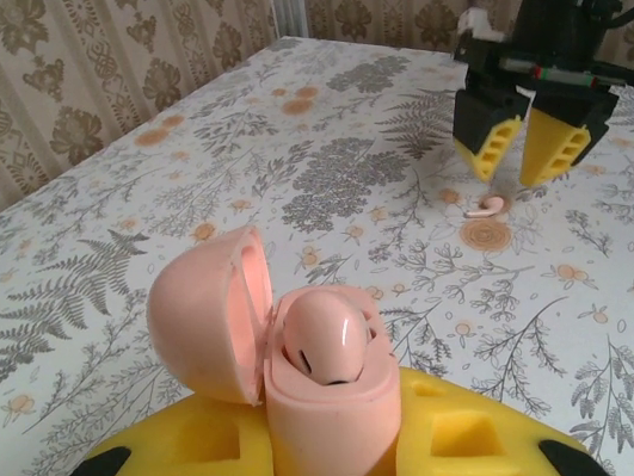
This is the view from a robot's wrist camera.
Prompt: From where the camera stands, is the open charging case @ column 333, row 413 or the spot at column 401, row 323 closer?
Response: open charging case @ column 333, row 413

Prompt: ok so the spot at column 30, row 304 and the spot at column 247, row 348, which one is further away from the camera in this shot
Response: spot at column 30, row 304

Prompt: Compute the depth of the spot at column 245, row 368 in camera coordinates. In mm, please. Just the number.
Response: 65

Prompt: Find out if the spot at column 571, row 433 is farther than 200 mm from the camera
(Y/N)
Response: Y.

